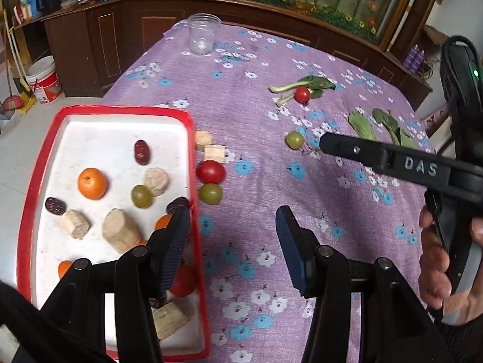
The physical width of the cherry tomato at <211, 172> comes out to 3.5 cm.
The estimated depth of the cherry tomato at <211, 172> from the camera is 24.5 cm.
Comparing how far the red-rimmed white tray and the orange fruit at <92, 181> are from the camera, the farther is the red-rimmed white tray.
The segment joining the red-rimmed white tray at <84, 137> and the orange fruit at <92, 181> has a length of 9.6 cm.
